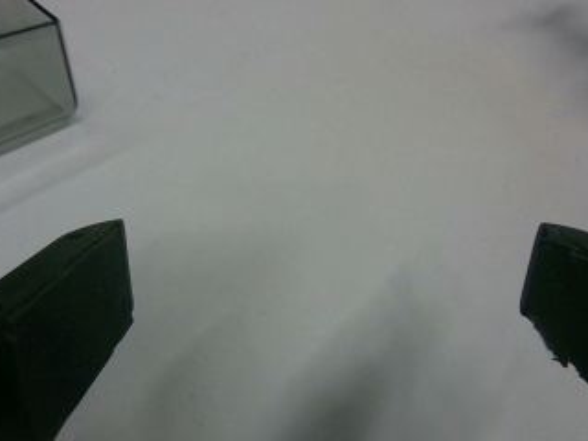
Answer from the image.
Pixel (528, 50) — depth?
29.6 centimeters.
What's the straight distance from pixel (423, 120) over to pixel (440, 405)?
14.6 centimeters.
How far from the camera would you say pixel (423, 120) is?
21.6 centimeters.
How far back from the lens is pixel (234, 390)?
11.6 centimeters.
